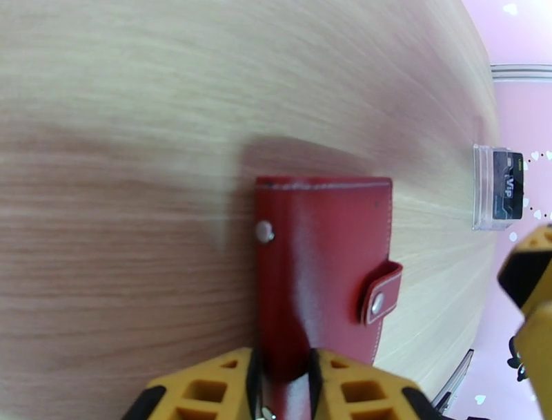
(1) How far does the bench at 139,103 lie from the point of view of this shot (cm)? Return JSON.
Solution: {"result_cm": 6.7}
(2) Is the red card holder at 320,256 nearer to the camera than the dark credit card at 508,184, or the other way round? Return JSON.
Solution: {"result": "red card holder"}
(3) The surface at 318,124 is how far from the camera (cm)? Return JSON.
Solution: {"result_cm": 10.9}
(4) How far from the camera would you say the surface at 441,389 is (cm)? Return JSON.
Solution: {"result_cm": 36.2}
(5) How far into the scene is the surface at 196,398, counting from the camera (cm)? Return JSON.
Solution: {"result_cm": 6.8}
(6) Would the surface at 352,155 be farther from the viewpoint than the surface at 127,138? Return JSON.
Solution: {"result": true}
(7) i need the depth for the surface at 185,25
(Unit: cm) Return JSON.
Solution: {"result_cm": 7.0}
